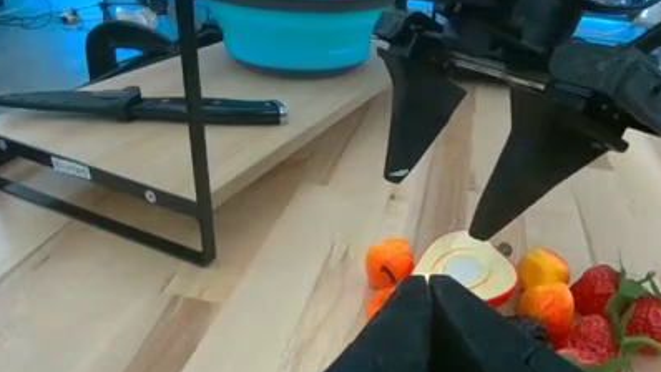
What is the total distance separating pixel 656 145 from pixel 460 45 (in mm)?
378

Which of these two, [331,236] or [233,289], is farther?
[331,236]

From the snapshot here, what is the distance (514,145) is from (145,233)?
0.245 meters

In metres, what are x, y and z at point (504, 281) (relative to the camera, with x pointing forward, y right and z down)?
(0.290, 0.097, 0.053)

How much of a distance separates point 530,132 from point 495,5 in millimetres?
60

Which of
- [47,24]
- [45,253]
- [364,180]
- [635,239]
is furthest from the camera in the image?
[47,24]

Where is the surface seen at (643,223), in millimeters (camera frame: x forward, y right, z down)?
(402, 248, 29)

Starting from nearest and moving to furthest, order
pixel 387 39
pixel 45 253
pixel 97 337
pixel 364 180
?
1. pixel 97 337
2. pixel 387 39
3. pixel 45 253
4. pixel 364 180

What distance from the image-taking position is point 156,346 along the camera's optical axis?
11.35 inches

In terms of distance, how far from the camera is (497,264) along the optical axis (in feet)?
0.991

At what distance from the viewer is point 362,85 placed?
20.12 inches

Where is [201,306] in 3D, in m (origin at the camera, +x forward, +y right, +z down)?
(0.315, -0.073, 0.069)

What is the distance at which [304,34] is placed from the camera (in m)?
0.475

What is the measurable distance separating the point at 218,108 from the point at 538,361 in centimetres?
37.7

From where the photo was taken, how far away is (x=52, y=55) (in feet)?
10.469

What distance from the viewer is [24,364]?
0.277 meters

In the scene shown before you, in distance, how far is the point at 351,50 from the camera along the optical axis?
0.510 metres

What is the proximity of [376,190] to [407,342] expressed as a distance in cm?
36.3

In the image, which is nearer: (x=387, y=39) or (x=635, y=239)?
(x=387, y=39)

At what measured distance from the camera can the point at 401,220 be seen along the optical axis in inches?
15.68

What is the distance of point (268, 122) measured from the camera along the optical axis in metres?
0.420

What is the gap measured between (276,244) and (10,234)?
172 millimetres
